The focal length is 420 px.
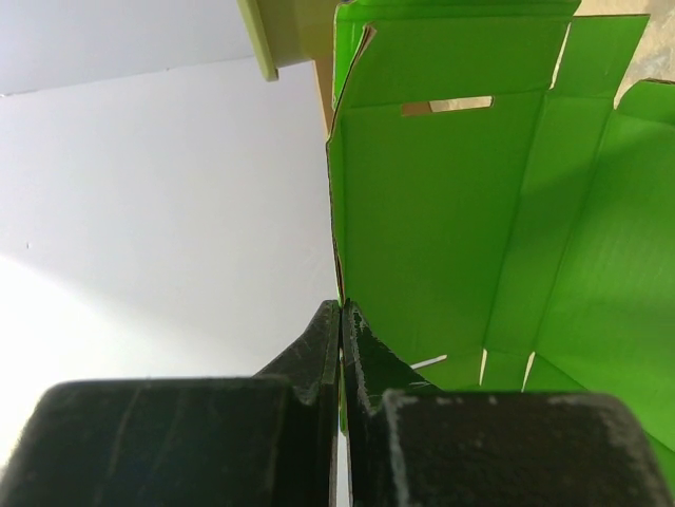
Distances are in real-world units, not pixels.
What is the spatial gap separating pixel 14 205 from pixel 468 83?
878 mm

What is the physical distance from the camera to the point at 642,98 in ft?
0.47

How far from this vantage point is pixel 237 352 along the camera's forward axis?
729 mm

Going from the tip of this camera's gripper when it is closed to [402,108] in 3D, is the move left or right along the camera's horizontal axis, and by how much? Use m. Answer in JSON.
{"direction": "right", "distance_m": 0.019}

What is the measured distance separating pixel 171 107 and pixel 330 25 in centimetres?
58.9

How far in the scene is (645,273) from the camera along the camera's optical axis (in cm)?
15.2

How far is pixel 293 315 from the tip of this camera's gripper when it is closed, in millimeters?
597

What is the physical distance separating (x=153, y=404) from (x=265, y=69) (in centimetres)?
29.8

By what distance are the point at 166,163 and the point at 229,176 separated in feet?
0.39

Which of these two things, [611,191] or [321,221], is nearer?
[611,191]

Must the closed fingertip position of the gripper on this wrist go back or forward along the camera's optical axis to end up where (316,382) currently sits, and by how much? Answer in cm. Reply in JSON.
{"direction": "back", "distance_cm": 7.3}

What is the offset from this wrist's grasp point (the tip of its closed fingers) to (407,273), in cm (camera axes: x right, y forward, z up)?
(2.5, 1.0, 1.3)

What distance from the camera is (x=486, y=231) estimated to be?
0.17 m

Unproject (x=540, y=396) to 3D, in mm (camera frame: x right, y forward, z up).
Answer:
(16, 33, -11)

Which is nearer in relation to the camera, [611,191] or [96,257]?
[611,191]

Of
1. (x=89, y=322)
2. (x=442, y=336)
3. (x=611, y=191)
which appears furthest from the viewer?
(x=89, y=322)

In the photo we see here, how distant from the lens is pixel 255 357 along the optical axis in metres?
0.73

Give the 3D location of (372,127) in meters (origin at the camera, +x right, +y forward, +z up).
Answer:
(0.008, 0.126, 0.040)

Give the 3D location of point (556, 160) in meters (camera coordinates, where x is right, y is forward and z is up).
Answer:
(0.079, 0.155, 0.038)

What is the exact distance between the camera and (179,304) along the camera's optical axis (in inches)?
28.83

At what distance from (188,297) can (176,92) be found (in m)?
0.38

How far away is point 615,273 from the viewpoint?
159 mm

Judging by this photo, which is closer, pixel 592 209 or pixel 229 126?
pixel 592 209

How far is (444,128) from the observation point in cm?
13.6

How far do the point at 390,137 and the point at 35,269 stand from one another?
0.83 m

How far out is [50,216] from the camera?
73.7 cm

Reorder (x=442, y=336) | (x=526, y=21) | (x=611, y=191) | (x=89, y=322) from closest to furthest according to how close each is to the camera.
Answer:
(x=526, y=21), (x=611, y=191), (x=442, y=336), (x=89, y=322)
